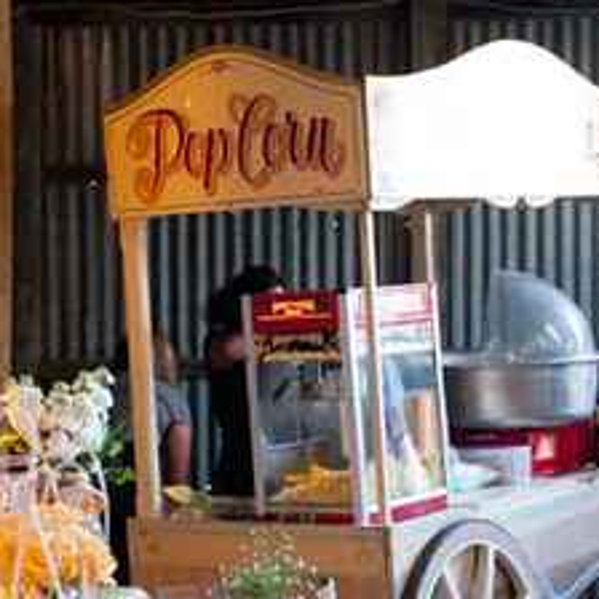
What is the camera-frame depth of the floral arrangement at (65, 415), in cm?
449.6
